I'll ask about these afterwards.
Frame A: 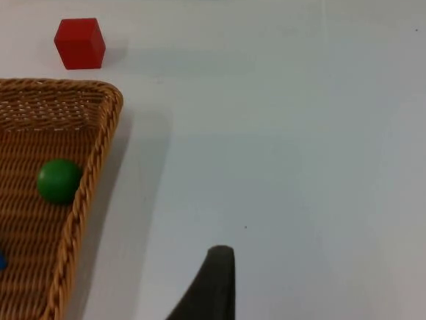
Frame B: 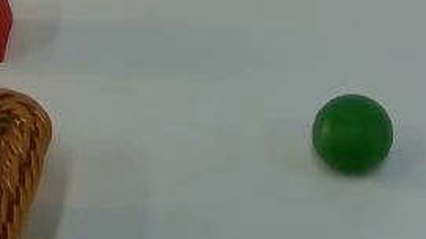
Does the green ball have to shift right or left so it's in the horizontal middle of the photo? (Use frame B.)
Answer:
left
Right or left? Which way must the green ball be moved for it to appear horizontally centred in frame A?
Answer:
right
